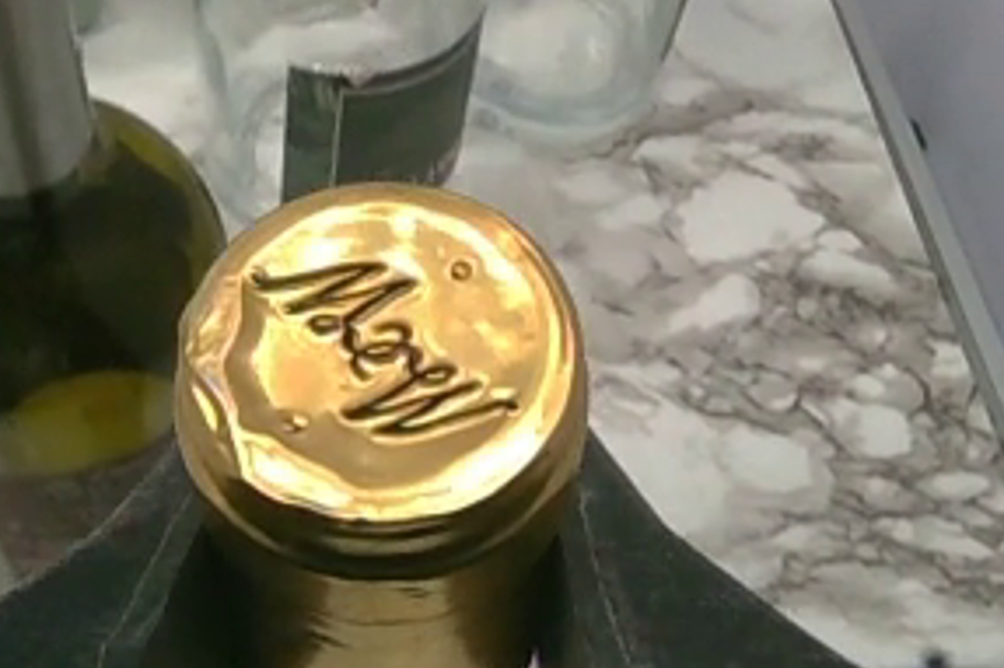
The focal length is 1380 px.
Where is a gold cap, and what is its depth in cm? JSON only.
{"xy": [376, 414], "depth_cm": 10.4}
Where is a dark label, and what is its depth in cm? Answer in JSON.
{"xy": [362, 127], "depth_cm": 42.2}
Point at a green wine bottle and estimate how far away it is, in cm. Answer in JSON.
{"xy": [36, 239], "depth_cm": 24.4}
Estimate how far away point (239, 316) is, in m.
0.108
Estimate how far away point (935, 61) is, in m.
0.600
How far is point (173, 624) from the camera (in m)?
0.102
